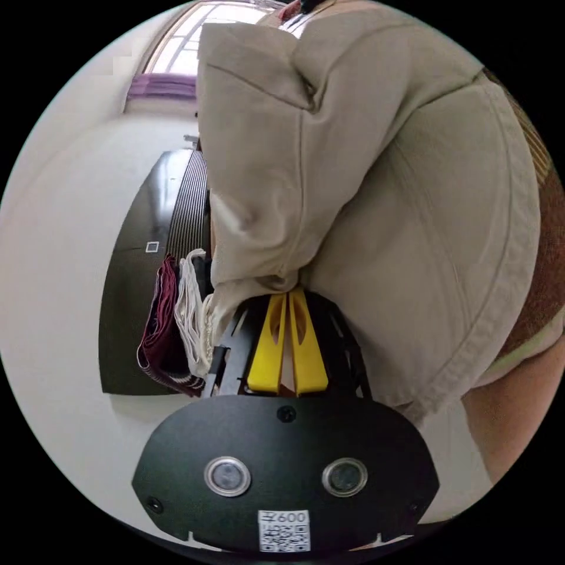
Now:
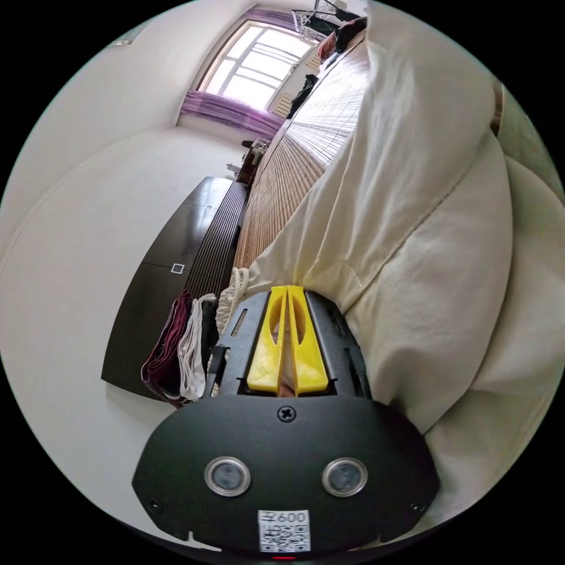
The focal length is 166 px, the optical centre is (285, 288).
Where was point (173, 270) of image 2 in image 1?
[148, 250]
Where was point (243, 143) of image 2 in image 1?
[196, 114]
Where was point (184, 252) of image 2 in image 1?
[154, 229]
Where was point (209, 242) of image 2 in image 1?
[180, 213]
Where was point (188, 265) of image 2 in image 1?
[163, 239]
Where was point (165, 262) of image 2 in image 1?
[137, 244]
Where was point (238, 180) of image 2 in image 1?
[198, 149]
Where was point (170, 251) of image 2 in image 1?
[140, 232]
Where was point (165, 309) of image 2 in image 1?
[148, 292]
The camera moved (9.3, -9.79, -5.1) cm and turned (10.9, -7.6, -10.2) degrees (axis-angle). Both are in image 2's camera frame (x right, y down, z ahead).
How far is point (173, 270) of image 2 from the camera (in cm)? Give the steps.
In image 1: (148, 250)
Lens distortion: too large to triangulate
Depth by eye ~ 115.7 cm
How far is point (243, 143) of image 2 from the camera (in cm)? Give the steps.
In image 1: (196, 114)
Lens distortion: too large to triangulate
Depth by eye ~ 346.2 cm
